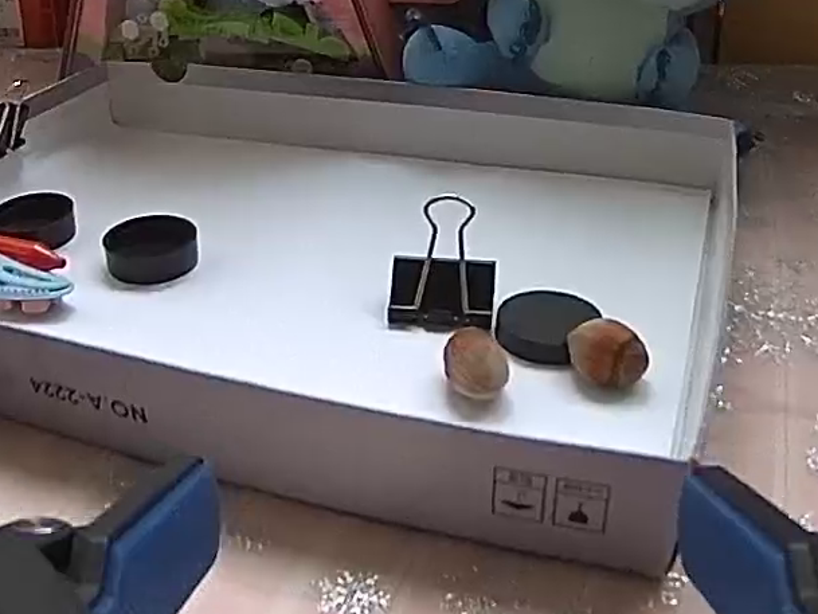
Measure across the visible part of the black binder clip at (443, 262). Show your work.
Physical size ≈ 3.2 cm
Endpoints: (394, 262), (493, 262)
Size in pixels = 493 − 394 = 99 px
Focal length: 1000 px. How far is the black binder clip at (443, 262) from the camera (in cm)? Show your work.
Distance = focal length × physical size / size in pixels = 1000 × 3.2 / 99 = 32.3 cm
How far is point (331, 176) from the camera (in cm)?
42.2
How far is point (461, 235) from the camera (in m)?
0.366
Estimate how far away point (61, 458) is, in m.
0.250
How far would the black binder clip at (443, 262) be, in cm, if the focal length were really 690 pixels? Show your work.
Distance = focal length × physical size / size in pixels = 690 × 3.2 / 99 = 22.3 cm
